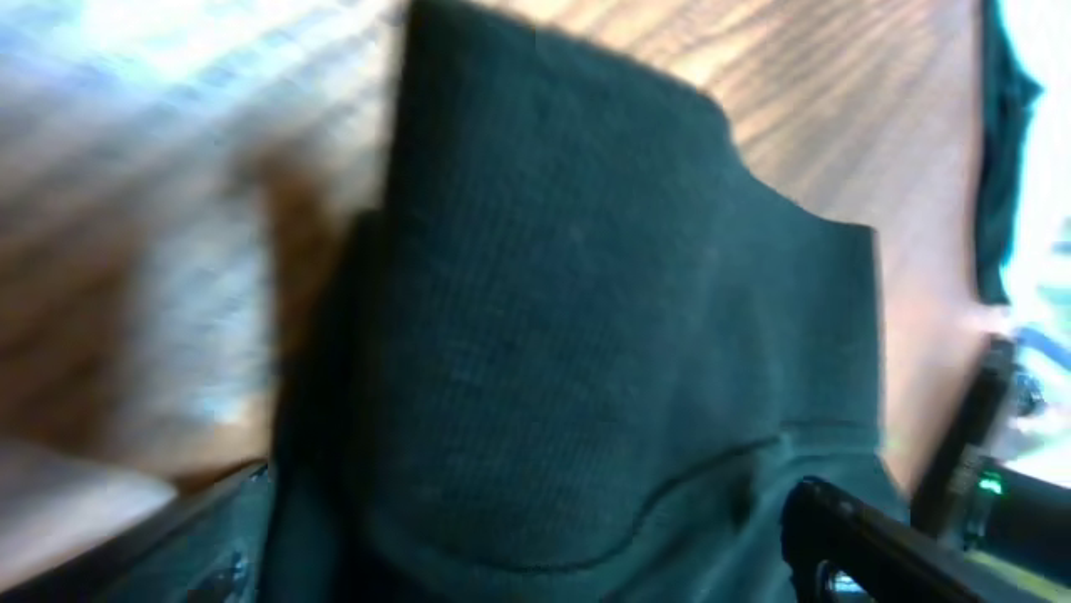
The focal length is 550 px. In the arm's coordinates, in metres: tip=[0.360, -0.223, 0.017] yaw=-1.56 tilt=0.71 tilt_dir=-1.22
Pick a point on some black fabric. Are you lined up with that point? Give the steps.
Black fabric: pixel (1009, 89)
Going straight down, the gripper lands at: (531, 495)
Offset right in the picture: about 0.375 m
Offset up in the picture: about 0.106 m
Picture right, in the arm's axes = (cos(yaw), sin(yaw)) = (cos(-1.56), sin(-1.56)) = (0.011, -1.000)
Picture up, in the arm's axes = (-sin(yaw), cos(yaw)) = (1.000, 0.011)
Move = offset right * picture right + offset up * picture up = 0.375 * (0.011, -1.000) + 0.106 * (1.000, 0.011) = (0.110, -0.374) m
Target = tip + move = (0.360, -0.223) + (0.110, -0.374) = (0.470, -0.597) m
Length of the move = sqrt(0.110^2 + (-0.374)^2) = 0.390 m
Lined up (within 0.02 m)? 0.390 >= 0.02, so no
